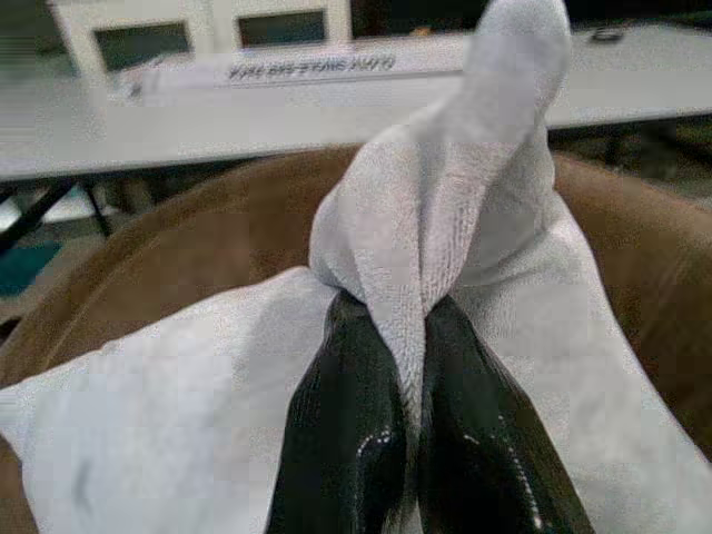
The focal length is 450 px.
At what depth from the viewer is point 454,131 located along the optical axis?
82 mm

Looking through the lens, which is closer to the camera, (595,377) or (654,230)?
(595,377)

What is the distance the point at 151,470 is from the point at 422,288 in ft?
0.32

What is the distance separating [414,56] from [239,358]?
874mm

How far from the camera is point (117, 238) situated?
1.669 ft

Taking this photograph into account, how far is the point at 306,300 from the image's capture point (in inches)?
4.67

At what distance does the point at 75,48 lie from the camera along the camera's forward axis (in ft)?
3.65

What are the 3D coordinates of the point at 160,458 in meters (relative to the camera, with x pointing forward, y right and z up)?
(0.122, -0.052, -0.053)

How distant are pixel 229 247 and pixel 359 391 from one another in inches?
18.79

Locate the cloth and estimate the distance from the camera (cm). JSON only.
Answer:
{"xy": [445, 223], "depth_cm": 7.8}

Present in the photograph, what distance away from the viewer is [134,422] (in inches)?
5.18

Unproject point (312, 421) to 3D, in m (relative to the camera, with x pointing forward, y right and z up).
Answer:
(0.061, -0.006, -0.021)

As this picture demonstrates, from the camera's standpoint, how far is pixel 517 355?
0.11 m

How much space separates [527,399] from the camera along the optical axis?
65 millimetres

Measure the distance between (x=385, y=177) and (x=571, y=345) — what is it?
0.06 m

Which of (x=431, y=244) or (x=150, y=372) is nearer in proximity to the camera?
(x=431, y=244)

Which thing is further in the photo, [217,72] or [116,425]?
[217,72]

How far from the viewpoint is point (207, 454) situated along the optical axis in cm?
11.7
